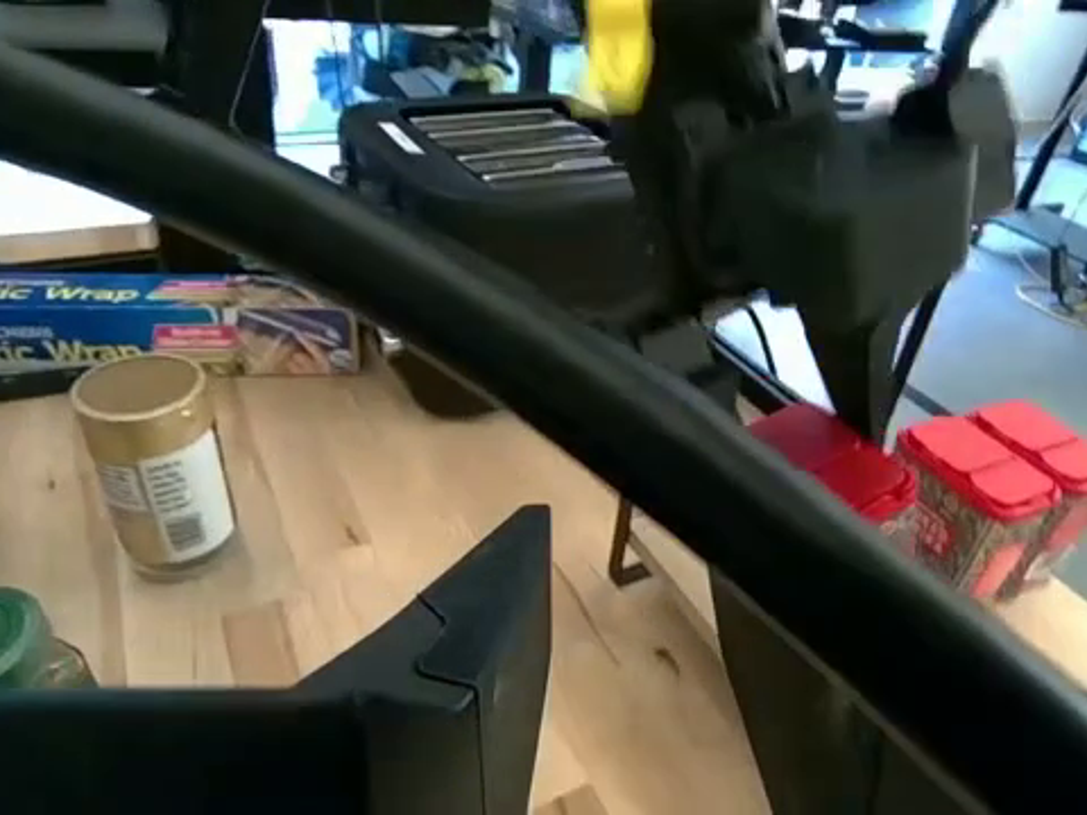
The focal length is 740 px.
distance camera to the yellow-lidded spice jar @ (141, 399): 35 cm
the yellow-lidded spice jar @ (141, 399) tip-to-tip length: 11 cm
